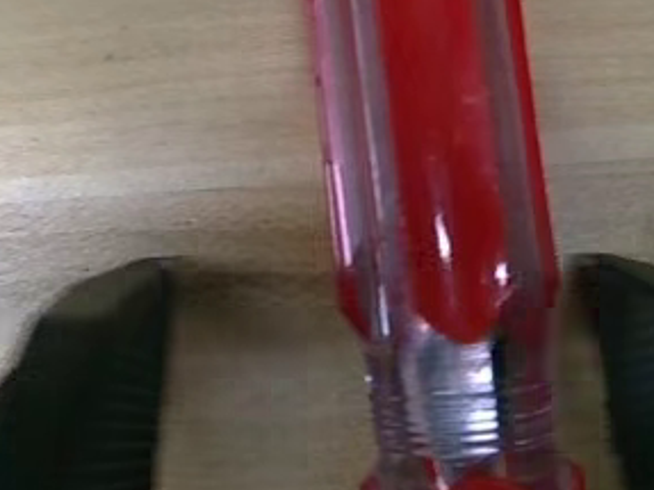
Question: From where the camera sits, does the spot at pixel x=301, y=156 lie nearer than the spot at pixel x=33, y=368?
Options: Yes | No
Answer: No

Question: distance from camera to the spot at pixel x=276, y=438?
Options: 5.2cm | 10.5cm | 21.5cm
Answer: 10.5cm

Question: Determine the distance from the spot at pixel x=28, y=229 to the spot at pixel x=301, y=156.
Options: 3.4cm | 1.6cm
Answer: 3.4cm

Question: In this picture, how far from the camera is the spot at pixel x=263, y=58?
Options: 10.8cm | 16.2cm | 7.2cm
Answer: 10.8cm

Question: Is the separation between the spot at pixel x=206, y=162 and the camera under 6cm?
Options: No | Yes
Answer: No

